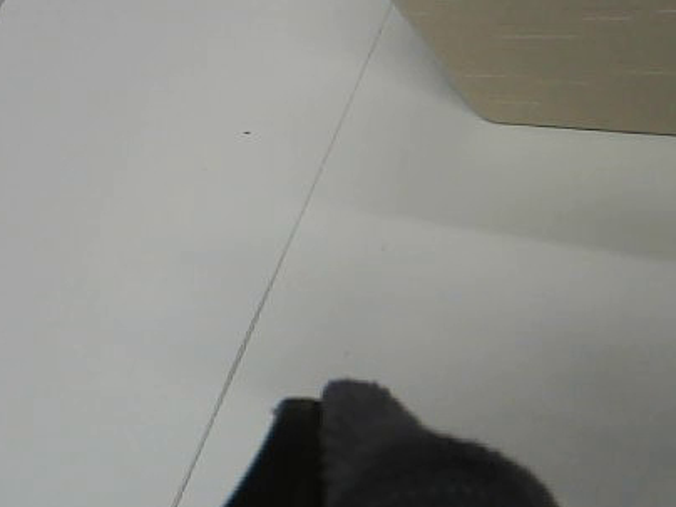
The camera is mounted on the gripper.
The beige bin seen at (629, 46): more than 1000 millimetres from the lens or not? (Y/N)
N
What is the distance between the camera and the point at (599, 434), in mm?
It's 498 millimetres away.
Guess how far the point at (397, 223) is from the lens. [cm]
Its depth is about 63.2 centimetres.
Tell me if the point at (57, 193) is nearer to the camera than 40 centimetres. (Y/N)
N
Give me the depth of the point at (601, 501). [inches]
Depth: 19.0 inches.
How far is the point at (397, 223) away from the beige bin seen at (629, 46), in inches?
8.9 inches
